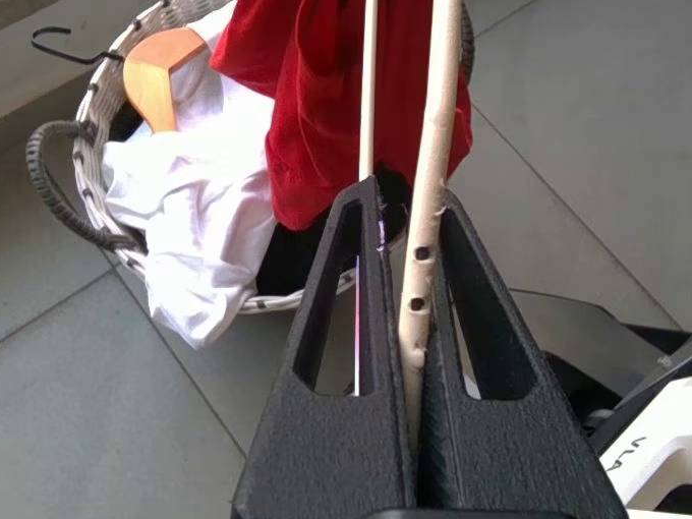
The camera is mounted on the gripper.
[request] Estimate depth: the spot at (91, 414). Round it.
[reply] 86 cm or so.
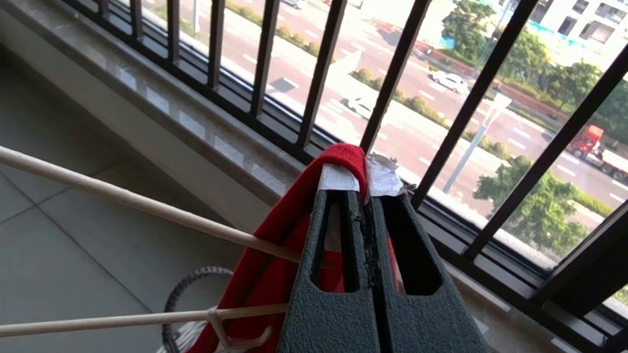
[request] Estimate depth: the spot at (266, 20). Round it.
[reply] 81 cm or so.
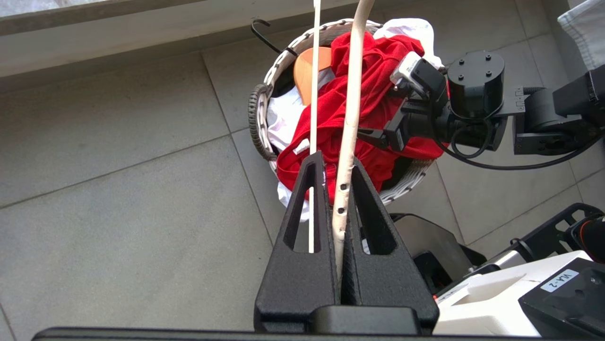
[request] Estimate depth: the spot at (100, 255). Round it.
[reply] 74 cm or so.
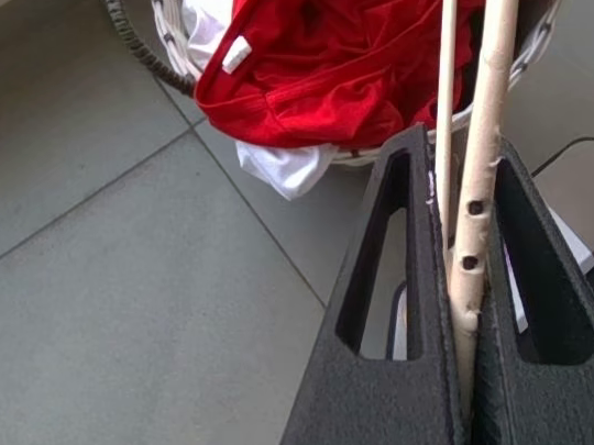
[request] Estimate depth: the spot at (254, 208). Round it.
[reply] 94 cm or so.
